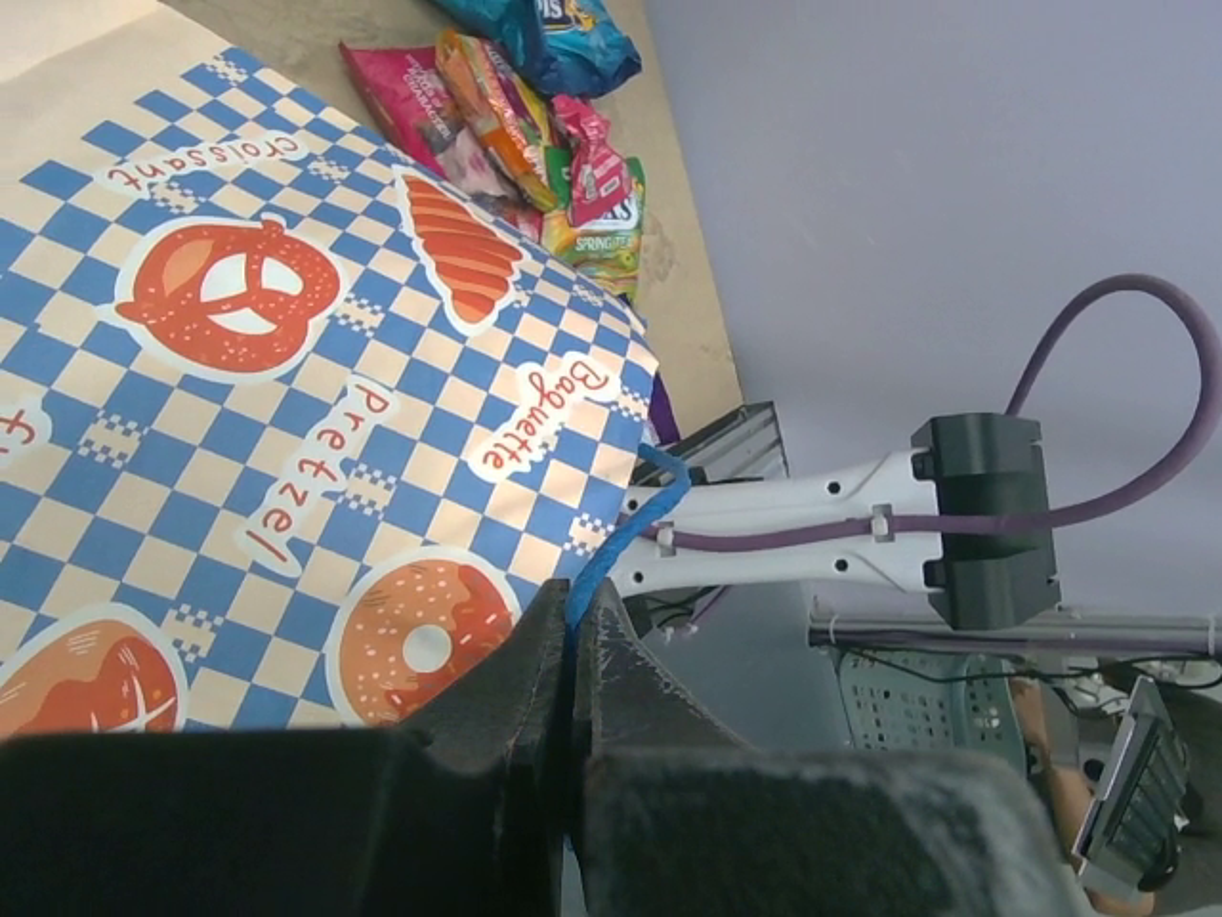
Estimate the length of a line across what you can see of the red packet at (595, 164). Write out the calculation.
Physical span ~ 8.2 cm
Edge pixels: (587, 105), (602, 215)
Apparent span = sqrt((602 - 587)**2 + (215 - 105)**2) = 111 px
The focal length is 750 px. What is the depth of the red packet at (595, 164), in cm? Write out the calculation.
Depth = focal length * physical span / apparent span = 750 * 8.2 / 111 = 55.4 cm
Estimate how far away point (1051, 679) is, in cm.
83.4
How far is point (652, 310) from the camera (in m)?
0.76
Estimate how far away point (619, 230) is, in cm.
62.5
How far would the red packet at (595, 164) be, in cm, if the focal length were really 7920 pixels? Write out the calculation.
Depth = focal length * physical span / apparent span = 7920 * 8.2 / 111 = 585.1 cm
